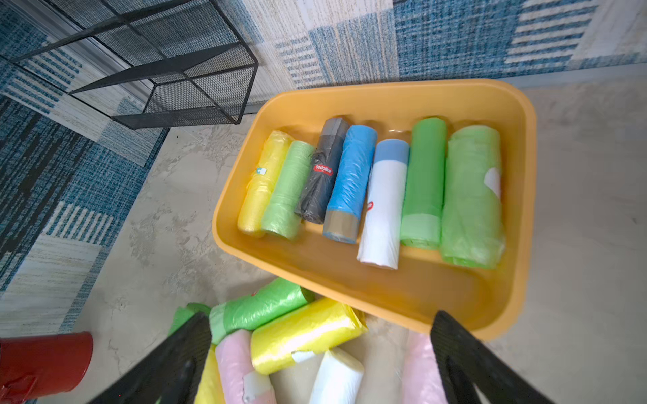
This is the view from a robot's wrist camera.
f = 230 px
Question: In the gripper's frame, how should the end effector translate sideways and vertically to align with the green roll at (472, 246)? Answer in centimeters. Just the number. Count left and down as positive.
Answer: (-13.8, 3.8)

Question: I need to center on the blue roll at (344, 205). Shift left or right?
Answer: right

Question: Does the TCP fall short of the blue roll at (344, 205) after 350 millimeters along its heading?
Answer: No

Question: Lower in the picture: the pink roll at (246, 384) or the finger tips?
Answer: The pink roll at (246, 384)

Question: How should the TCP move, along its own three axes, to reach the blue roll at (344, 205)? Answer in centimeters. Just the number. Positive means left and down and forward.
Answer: (-2.9, 4.3, 18.7)

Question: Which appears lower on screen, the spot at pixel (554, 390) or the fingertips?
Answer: The spot at pixel (554, 390)

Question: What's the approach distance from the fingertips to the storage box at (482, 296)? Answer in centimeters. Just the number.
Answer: 10.0

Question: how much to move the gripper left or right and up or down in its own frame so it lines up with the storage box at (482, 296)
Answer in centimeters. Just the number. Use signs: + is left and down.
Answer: (-16.0, 9.2)

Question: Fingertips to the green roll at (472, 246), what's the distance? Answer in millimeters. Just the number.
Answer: 177

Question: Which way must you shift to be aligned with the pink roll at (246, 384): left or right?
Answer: left

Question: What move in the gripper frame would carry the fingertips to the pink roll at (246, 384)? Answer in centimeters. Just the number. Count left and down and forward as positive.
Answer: (8.3, 19.8, 7.8)

